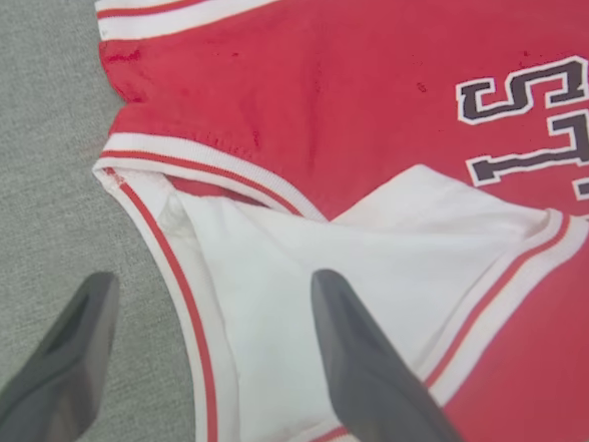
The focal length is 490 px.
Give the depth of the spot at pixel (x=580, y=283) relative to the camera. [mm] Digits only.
214
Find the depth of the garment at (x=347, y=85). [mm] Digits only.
239
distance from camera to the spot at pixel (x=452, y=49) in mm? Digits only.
256
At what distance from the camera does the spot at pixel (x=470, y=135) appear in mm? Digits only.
237
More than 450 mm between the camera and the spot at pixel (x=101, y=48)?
No
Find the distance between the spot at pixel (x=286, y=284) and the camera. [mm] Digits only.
186
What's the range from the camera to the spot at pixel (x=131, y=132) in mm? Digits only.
210
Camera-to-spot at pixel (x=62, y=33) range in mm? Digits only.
244
